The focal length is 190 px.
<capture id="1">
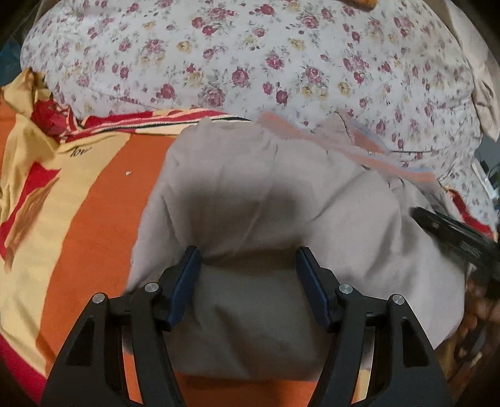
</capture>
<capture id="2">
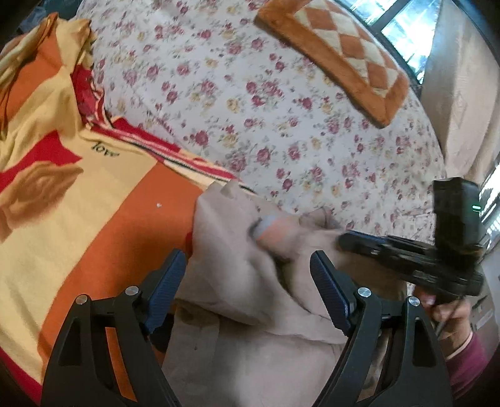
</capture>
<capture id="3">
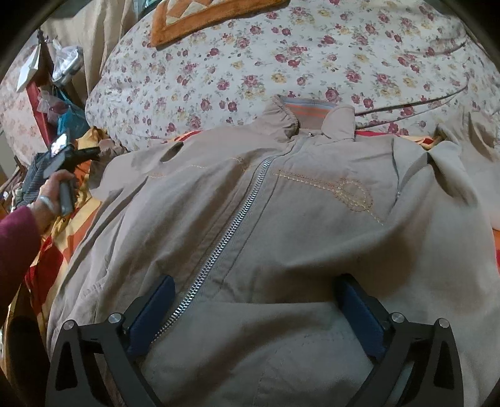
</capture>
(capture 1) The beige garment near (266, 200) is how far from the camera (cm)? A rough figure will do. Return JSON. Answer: {"value_cm": 12}
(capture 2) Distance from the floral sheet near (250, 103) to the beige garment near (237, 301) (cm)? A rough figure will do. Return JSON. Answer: {"value_cm": 31}
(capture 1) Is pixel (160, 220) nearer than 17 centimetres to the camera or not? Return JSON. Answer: {"value": true}
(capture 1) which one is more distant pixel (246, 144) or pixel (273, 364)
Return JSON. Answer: {"value": "pixel (246, 144)"}
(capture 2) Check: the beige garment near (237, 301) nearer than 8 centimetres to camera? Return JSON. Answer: {"value": false}
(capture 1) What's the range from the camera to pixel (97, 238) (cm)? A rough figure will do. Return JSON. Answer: {"value_cm": 12}
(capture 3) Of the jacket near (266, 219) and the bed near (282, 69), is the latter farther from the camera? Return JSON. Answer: {"value": true}
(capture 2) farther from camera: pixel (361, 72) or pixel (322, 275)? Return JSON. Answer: {"value": "pixel (361, 72)"}
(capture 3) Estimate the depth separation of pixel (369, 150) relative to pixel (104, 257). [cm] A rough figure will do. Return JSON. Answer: {"value_cm": 4}
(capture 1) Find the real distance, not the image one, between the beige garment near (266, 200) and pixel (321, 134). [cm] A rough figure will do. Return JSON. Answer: {"value_cm": 19}
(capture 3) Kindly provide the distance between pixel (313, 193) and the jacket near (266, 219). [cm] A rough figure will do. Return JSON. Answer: {"value_cm": 5}
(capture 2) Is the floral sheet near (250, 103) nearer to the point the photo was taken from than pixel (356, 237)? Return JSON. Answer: {"value": false}
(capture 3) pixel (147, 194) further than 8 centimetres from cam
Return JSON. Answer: {"value": true}
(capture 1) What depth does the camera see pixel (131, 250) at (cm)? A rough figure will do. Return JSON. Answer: {"value_cm": 12}
